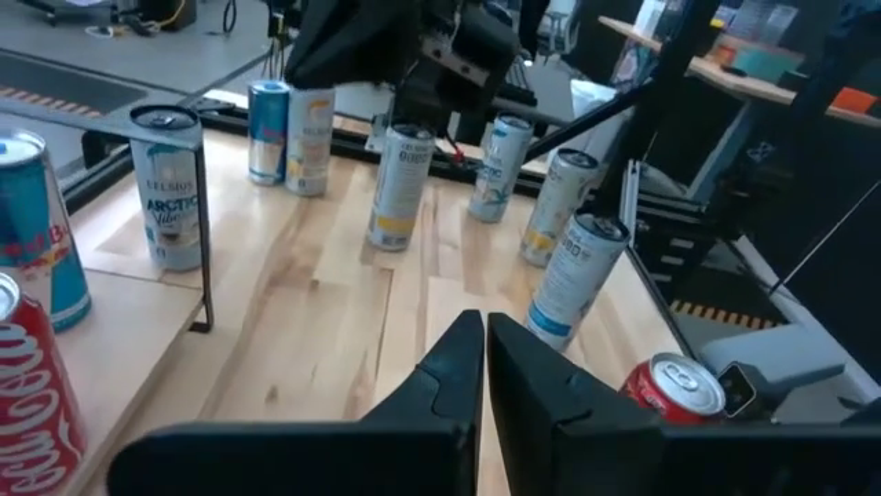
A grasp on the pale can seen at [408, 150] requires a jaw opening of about 5.3 centimetres.
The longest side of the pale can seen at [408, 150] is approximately 16.0 centimetres.
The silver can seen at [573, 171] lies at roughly 54.4 centimetres from the camera.
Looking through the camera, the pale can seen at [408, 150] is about 49.1 centimetres away.
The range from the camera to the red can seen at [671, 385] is 31.0 centimetres.
